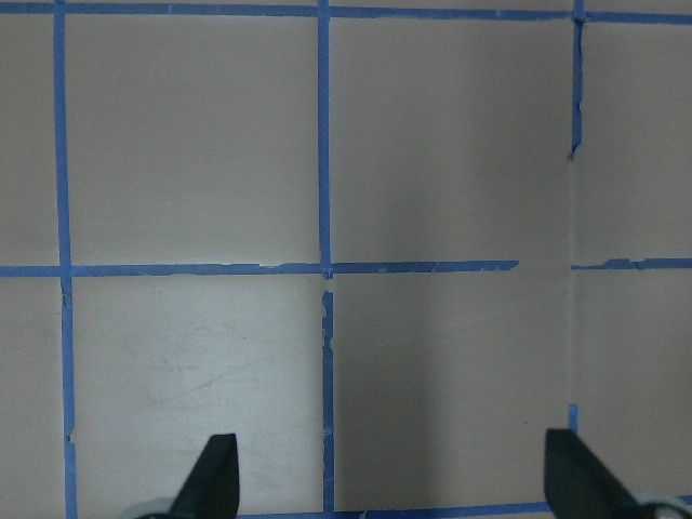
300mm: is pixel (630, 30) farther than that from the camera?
Yes.
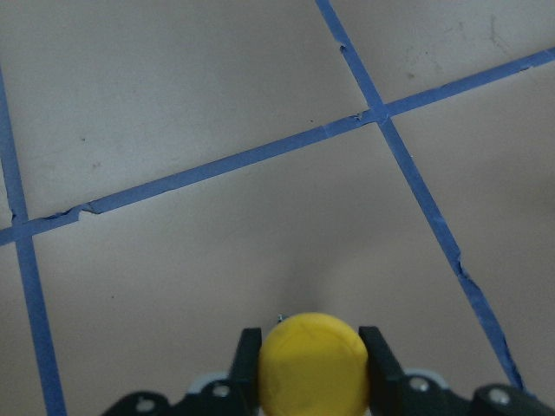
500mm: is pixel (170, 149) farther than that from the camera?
No.
